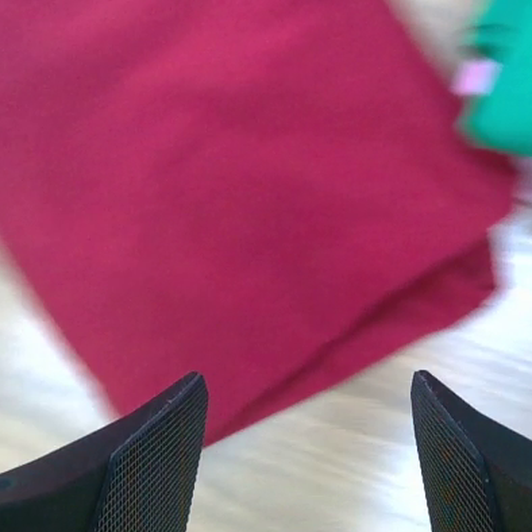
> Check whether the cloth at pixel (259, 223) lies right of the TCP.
no
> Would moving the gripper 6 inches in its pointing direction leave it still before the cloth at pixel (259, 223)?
no
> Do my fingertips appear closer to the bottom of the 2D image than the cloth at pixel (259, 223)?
yes
